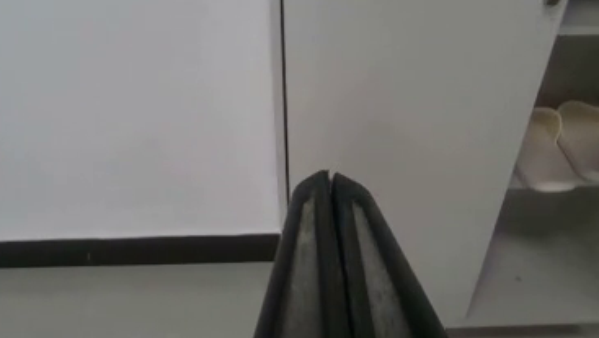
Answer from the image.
Input: Of the beige slippers at x=578, y=146 and pixel x=77, y=124, which one is farther from the camera? Return JSON.
Output: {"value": "pixel x=77, y=124"}
Input: Camera-to-pixel x=25, y=92 range in inches? Return JSON.
Output: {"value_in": 29.5}
Input: What distance is pixel x=358, y=136 from the camera at in inches? Return JSON.
Output: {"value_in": 19.5}
Input: what's the real distance pixel x=25, y=92 to the beige slippers at x=578, y=146
Measure in inches. Return JSON.
Output: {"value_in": 28.9}
